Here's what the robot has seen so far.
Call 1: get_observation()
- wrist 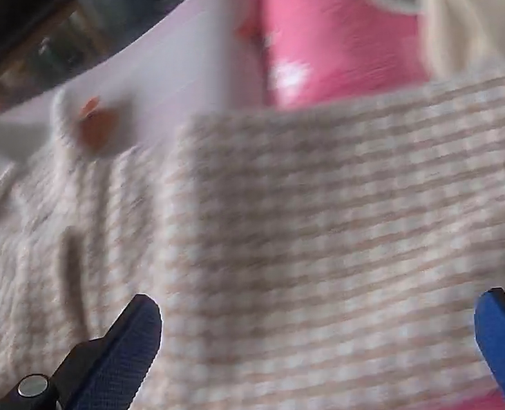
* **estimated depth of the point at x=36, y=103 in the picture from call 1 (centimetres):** 50.7
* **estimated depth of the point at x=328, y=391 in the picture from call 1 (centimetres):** 15.8
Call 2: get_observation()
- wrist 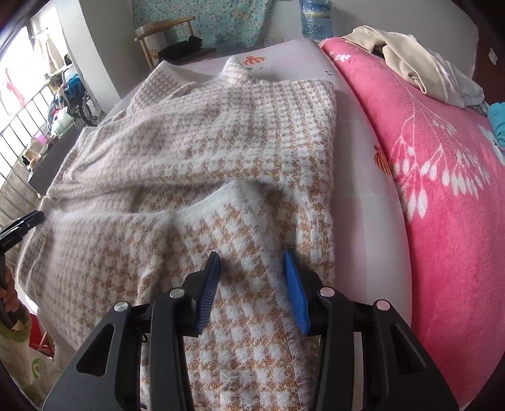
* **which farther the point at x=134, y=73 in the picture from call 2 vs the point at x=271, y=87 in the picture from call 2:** point at x=134, y=73 in the picture from call 2
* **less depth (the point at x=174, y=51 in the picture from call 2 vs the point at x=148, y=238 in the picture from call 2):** point at x=148, y=238 in the picture from call 2
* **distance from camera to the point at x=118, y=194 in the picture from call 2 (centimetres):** 17.2
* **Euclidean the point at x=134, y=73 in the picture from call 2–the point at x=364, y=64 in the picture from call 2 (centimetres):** 175.1
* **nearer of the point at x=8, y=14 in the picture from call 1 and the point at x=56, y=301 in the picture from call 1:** point at x=56, y=301 in the picture from call 1
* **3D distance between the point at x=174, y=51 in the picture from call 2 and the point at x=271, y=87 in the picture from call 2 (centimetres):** 117.6
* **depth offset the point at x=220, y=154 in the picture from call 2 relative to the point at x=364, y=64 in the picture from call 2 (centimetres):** -8.3
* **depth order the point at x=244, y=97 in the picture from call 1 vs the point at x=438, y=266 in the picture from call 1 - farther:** point at x=244, y=97 in the picture from call 1
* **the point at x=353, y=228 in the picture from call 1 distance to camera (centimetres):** 19.2
